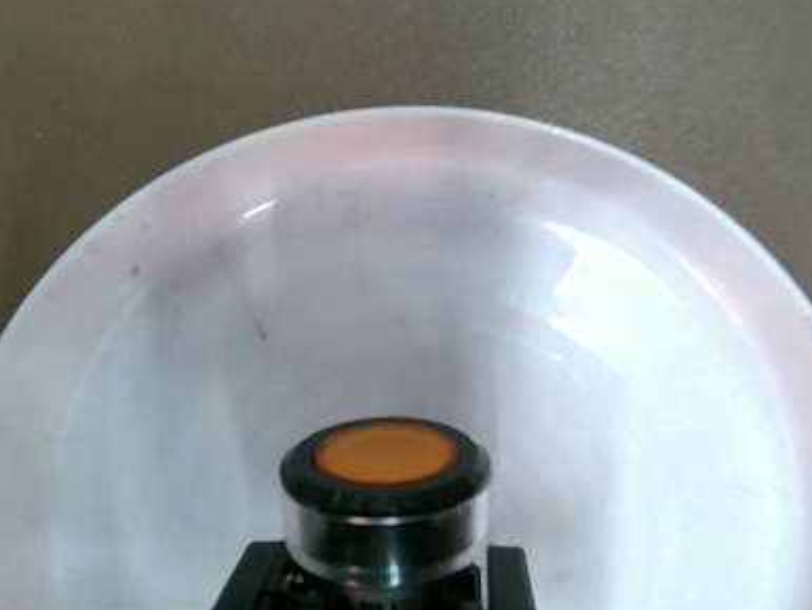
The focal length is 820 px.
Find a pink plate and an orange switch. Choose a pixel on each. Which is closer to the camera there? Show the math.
Pink plate: at (608, 357), depth ≈ 16.1 cm
Orange switch: at (387, 503), depth ≈ 12.0 cm
Depths: 12.0 < 16.1
Closer to the camera: orange switch
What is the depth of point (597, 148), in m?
0.146
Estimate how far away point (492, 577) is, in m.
0.143
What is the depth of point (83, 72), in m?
0.158
